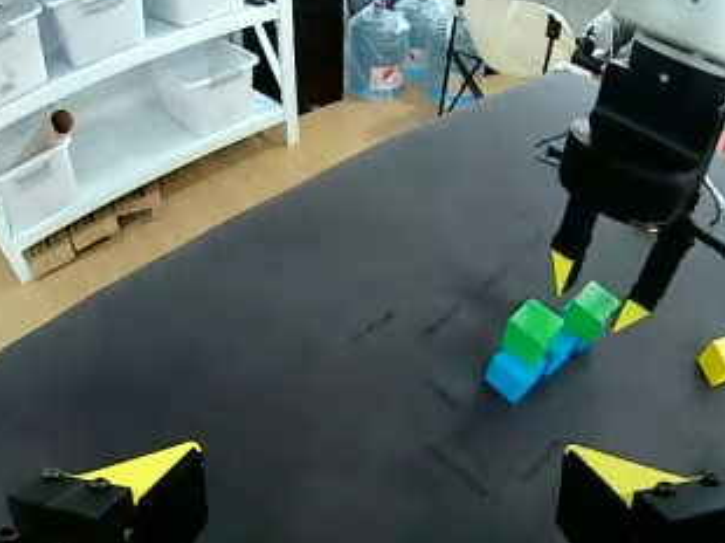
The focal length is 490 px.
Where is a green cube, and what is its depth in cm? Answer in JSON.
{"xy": [532, 331], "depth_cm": 31.6}
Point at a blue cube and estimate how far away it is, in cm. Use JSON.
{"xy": [511, 377], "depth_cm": 33.2}
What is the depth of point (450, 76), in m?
1.918
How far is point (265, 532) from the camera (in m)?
0.270
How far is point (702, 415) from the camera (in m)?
0.331
